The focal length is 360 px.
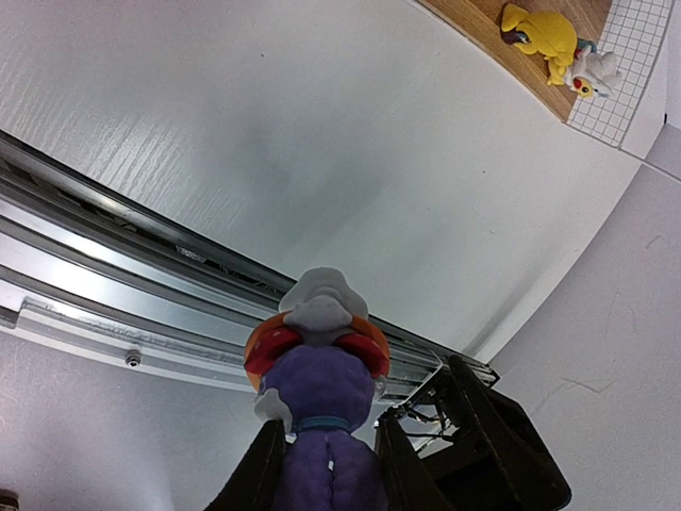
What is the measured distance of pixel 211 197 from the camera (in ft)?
0.66

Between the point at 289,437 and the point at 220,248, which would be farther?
the point at 220,248

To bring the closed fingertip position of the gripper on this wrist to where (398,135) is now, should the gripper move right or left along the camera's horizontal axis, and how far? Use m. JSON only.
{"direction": "right", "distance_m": 0.047}

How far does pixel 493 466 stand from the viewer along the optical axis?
14.6 cm

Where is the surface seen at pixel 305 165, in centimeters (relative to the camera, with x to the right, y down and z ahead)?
(-1.5, -5.2, 22.0)

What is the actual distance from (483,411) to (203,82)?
0.19 metres

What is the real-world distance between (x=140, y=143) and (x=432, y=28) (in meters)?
0.19

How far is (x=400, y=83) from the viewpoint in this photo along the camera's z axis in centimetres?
21.6

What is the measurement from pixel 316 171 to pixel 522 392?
0.67m

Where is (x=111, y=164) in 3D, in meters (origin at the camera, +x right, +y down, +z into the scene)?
(-0.114, -0.044, 0.162)

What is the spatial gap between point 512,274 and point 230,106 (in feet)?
1.46

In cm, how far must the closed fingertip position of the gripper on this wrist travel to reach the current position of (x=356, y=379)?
1.9

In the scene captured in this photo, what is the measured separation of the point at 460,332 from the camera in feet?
1.62

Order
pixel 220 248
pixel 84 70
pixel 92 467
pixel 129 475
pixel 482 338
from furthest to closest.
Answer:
pixel 482 338
pixel 129 475
pixel 92 467
pixel 220 248
pixel 84 70

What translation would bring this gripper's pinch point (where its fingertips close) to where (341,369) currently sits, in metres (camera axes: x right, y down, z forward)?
(0.003, -0.018, 0.009)

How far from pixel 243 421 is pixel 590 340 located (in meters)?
0.66

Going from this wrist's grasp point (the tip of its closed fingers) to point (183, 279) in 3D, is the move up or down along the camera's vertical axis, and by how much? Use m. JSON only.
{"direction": "up", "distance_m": 0.034}

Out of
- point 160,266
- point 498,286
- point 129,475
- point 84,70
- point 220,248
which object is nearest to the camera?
point 84,70

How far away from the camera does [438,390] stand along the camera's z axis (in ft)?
1.77

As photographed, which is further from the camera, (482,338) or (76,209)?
(482,338)

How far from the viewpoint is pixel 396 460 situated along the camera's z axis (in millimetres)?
66

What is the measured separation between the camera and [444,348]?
0.49m

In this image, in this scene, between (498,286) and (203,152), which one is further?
(498,286)

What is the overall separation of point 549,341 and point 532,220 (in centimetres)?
36.8

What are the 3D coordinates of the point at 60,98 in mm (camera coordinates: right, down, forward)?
(-129, -72, 129)

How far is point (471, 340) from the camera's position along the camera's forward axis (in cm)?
53.9

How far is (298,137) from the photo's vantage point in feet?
0.68
